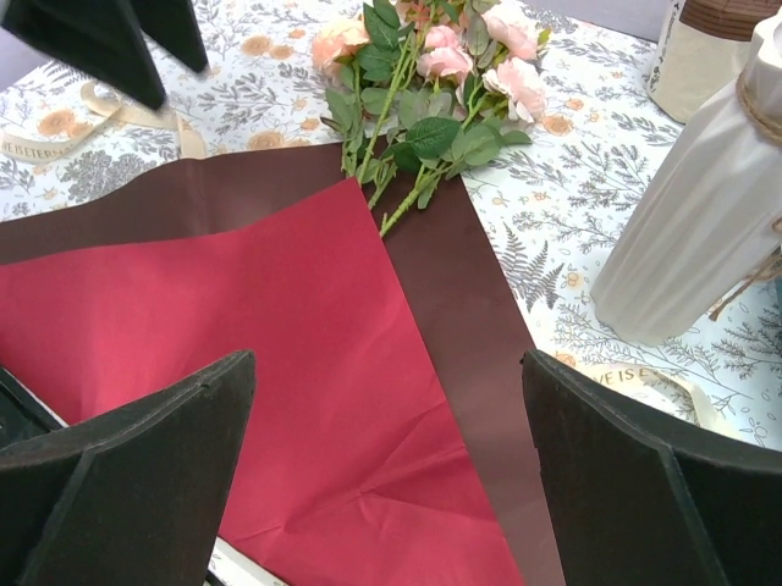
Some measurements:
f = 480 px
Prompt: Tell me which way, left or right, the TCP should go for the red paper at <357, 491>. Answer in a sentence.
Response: It's left for the red paper at <357, 491>.

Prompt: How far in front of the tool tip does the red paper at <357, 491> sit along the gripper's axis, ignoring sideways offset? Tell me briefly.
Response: About 1.3 inches, forward only.

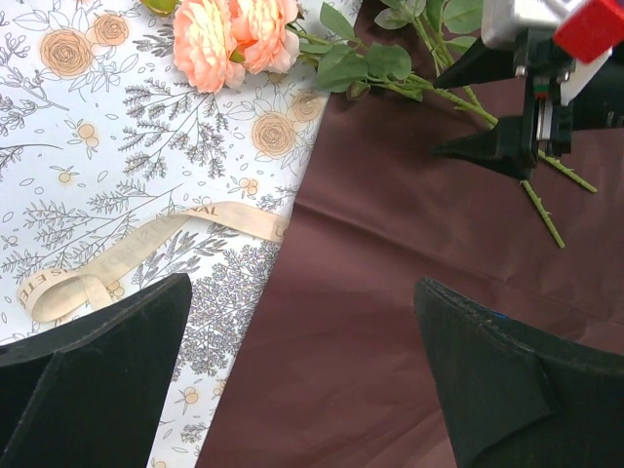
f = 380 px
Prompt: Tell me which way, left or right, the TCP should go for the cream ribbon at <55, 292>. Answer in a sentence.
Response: It's left for the cream ribbon at <55, 292>.

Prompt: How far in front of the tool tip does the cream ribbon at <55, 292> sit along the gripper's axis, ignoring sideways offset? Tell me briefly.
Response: About 3.2 inches, forward only.

